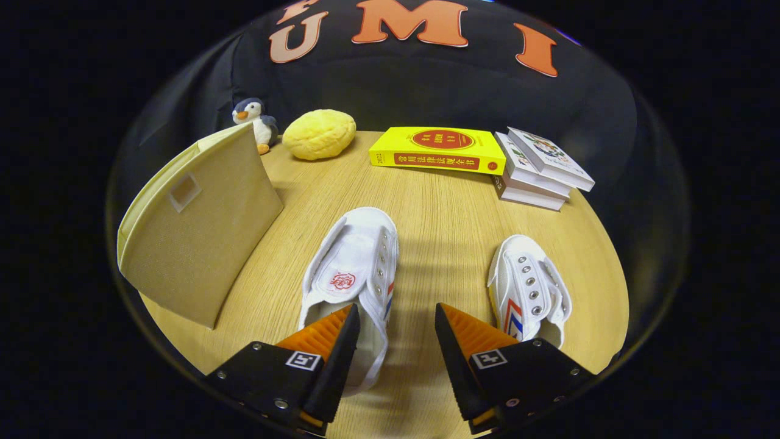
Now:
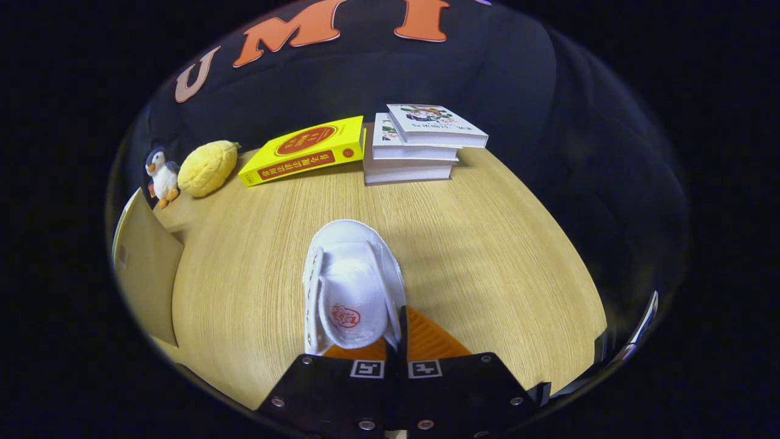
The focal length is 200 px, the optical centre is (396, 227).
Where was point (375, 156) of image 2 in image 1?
[513, 176]
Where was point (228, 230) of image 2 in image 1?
[355, 204]
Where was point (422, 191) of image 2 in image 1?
[542, 216]
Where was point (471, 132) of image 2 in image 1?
[584, 176]
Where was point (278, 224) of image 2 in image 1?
[423, 213]
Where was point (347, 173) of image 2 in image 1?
[480, 183]
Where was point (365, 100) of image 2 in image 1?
[482, 116]
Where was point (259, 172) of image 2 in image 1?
[396, 155]
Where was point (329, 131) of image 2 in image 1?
[465, 138]
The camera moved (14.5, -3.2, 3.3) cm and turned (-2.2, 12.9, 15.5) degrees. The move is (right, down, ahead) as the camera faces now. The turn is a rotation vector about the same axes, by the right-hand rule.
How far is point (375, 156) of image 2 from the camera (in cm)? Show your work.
Match in image 1: (513, 176)
Lens distortion: too large to triangulate
Depth by eye ≈ 32.3 cm
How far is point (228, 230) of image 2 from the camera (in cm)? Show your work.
Match in image 1: (355, 204)
Lens distortion: too large to triangulate
Depth by eye ≈ 25.3 cm
